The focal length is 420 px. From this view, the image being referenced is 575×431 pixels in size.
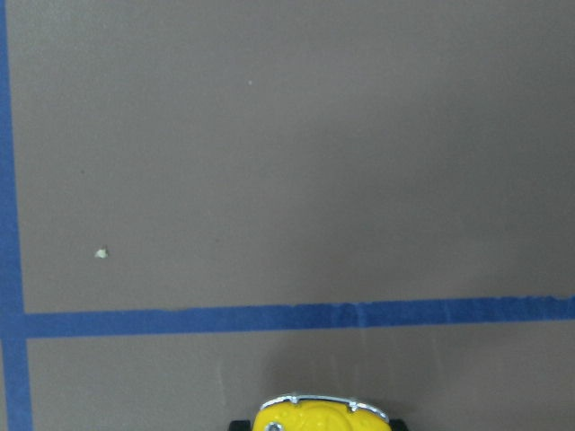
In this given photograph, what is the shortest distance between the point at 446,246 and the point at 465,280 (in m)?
0.016

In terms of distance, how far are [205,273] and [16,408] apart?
0.095m

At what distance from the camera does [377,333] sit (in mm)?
164

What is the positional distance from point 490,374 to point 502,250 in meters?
0.050

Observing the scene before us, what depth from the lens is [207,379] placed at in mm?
166

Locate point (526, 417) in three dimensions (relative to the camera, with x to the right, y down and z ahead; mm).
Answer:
(95, 80, 165)

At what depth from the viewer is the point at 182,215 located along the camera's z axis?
0.539ft

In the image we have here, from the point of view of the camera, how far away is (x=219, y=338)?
0.165 meters

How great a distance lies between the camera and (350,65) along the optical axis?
0.530 feet

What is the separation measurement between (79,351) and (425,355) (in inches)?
5.41

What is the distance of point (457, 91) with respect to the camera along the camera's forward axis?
0.161 m

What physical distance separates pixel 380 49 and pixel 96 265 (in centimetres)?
14.0

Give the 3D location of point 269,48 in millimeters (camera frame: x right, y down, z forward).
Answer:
(-7, -66, 162)

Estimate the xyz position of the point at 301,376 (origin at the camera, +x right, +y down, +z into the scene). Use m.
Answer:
(0.006, 0.063, 0.165)

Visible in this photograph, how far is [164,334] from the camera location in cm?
16.6

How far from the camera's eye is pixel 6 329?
16.6 cm

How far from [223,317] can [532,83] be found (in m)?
0.151

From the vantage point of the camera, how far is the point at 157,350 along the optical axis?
16.6cm
